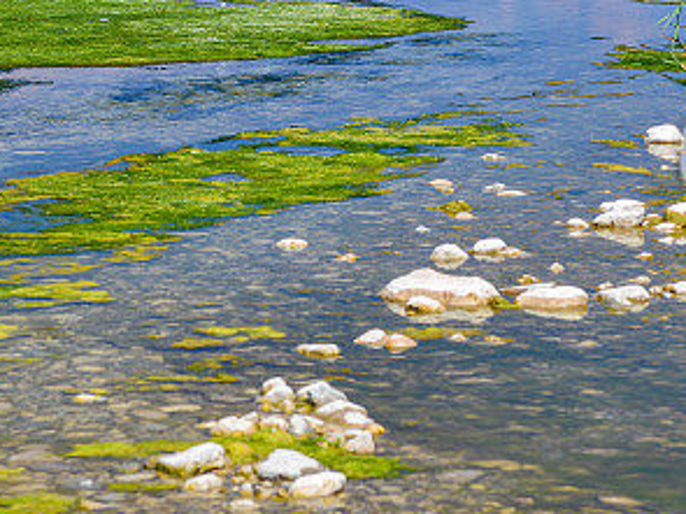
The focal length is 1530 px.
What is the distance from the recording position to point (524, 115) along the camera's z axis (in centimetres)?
1439

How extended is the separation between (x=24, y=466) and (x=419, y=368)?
196 centimetres

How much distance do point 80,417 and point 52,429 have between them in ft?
0.53

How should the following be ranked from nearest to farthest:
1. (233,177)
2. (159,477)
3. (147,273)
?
(159,477) < (147,273) < (233,177)

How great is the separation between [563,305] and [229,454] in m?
2.68

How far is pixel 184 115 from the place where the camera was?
1460cm

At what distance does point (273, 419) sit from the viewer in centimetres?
600

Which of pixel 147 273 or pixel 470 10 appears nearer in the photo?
pixel 147 273

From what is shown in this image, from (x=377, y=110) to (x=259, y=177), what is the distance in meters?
3.77

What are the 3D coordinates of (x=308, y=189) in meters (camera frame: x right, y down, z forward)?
(-0.25, -0.48, 10.90)

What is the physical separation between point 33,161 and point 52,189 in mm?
1188

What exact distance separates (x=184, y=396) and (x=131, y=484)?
1020mm

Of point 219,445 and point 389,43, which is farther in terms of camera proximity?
point 389,43

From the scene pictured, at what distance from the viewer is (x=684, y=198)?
1053 cm

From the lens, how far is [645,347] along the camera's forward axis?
7.17 m

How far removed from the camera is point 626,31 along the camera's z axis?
74.1 feet

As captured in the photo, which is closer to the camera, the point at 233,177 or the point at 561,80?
the point at 233,177

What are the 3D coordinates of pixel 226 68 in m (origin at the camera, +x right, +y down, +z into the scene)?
(-1.40, -2.26, 18.25)

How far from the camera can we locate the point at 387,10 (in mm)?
26066

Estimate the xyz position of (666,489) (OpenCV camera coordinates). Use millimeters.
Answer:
(1128, 809, 5507)

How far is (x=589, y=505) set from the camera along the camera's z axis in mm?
5345

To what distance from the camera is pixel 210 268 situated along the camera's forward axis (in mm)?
8614

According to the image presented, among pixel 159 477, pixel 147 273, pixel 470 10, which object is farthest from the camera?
pixel 470 10
